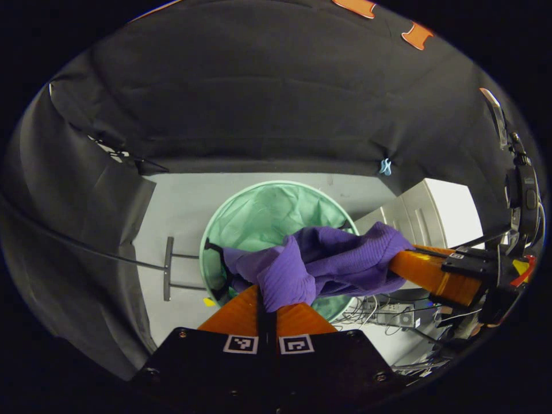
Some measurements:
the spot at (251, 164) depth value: 85.3 centimetres.
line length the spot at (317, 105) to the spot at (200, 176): 62.6 centimetres.
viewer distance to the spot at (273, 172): 92.7 centimetres.
